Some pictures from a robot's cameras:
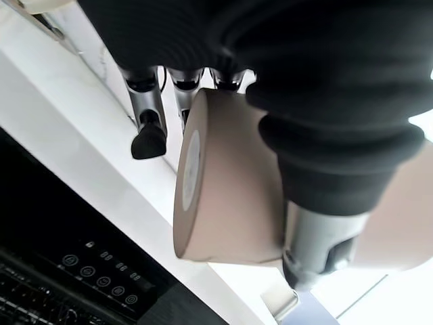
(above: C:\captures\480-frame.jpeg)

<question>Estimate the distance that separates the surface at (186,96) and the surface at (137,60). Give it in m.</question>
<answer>0.053</answer>
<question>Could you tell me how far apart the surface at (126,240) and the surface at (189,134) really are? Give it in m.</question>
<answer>0.195</answer>
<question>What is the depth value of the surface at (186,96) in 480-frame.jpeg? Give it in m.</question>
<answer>0.130</answer>
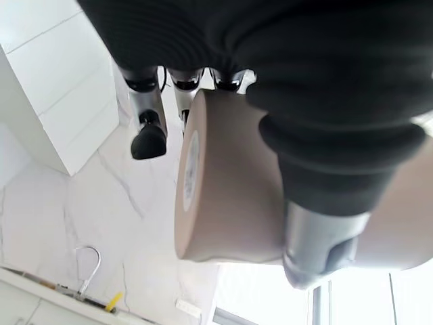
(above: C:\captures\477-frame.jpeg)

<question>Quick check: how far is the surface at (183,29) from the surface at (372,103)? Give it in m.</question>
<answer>0.054</answer>
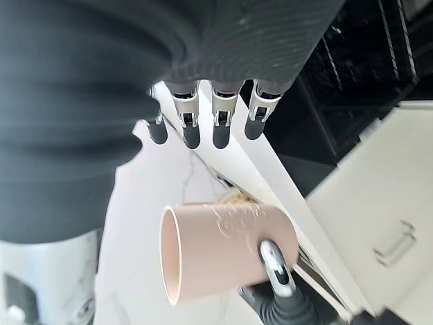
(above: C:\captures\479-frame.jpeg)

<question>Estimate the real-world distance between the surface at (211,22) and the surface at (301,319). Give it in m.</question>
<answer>0.257</answer>
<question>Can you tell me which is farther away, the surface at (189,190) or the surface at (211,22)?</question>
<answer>surface at (189,190)</answer>
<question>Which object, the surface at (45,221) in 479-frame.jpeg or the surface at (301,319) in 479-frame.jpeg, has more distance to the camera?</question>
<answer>surface at (301,319) in 479-frame.jpeg</answer>
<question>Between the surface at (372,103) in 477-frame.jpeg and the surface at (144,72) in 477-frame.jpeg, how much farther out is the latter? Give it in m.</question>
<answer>0.065</answer>
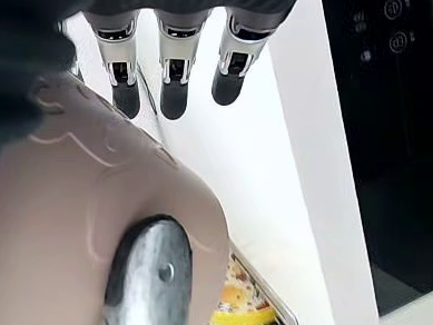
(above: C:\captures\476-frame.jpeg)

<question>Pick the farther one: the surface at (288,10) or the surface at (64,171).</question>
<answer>surface at (288,10)</answer>
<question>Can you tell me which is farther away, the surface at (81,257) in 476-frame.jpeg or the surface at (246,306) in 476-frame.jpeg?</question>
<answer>surface at (246,306) in 476-frame.jpeg</answer>
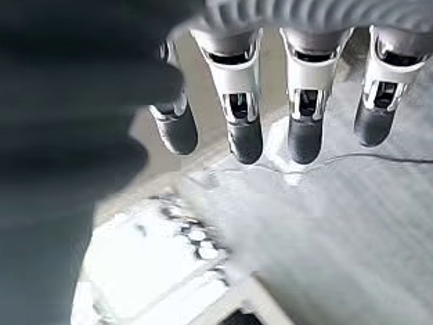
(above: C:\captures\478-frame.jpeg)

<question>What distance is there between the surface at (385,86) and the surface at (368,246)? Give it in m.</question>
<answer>1.336</answer>
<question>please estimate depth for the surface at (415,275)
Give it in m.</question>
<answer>1.248</answer>
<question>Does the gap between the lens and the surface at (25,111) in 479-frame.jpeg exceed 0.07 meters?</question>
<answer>No</answer>
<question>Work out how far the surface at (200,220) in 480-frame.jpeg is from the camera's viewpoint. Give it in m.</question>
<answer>0.085</answer>
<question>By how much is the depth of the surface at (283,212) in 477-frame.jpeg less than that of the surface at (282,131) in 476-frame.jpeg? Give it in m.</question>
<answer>0.189</answer>
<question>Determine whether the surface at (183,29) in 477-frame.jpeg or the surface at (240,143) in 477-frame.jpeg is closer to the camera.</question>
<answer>surface at (183,29) in 477-frame.jpeg</answer>
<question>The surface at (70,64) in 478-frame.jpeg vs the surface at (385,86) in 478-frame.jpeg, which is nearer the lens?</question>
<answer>surface at (70,64) in 478-frame.jpeg</answer>
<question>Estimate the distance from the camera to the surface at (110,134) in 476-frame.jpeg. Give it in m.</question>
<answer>0.096</answer>
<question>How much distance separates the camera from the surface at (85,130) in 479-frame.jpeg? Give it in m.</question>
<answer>0.048</answer>
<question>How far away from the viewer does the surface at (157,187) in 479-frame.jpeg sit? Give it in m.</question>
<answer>0.885</answer>
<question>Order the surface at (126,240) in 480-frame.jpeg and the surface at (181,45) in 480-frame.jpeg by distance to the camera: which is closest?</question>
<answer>surface at (181,45) in 480-frame.jpeg</answer>
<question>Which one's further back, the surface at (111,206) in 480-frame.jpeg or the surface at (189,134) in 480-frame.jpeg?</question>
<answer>surface at (111,206) in 480-frame.jpeg</answer>
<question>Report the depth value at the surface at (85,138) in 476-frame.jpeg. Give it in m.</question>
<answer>0.088</answer>
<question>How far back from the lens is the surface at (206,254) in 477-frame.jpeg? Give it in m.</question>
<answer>0.090</answer>
